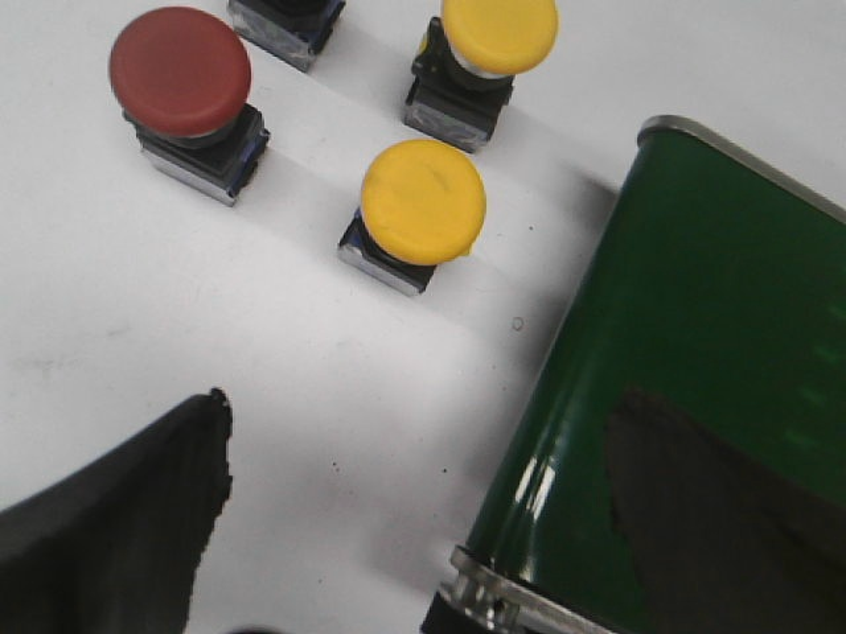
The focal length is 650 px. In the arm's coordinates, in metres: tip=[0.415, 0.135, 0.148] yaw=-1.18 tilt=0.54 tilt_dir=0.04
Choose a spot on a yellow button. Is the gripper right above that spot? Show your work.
Yellow button: at (421, 188)
Going straight down, the gripper lands at: (340, 424)
Offset right in the picture: about 0.012 m
Offset up in the picture: about 0.074 m
Picture right, in the arm's axes = (cos(yaw), sin(yaw)) = (cos(-1.18), sin(-1.18)) = (0.381, -0.925)
Picture up, in the arm's axes = (-sin(yaw), cos(yaw)) = (0.925, 0.381)
Move = offset right * picture right + offset up * picture up = 0.012 * (0.381, -0.925) + 0.074 * (0.925, 0.381) = (0.073, 0.017) m
New position = tip + move = (0.415, 0.135) + (0.073, 0.017) = (0.488, 0.152) m
Distance to move = sqrt(0.073^2 + 0.017^2) = 0.075 m
Lined up (within 0.02 m)? 0.075 >= 0.02, so no
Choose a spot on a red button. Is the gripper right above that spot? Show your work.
Red button: at (180, 75)
Going straight down, the gripper lands at: (340, 424)
Offset right in the picture: about -0.057 m
Offset up in the picture: about 0.100 m
Picture right, in the arm's axes = (cos(yaw), sin(yaw)) = (cos(-1.18), sin(-1.18)) = (0.381, -0.925)
Picture up, in the arm's axes = (-sin(yaw), cos(yaw)) = (0.925, 0.381)
Move = offset right * picture right + offset up * picture up = -0.057 * (0.381, -0.925) + 0.100 * (0.925, 0.381) = (0.071, 0.091) m
New position = tip + move = (0.415, 0.135) + (0.071, 0.091) = (0.486, 0.226) m
Distance to move = sqrt(0.071^2 + 0.091^2) = 0.115 m
Lined up (within 0.02 m)? 0.115 >= 0.02, so no
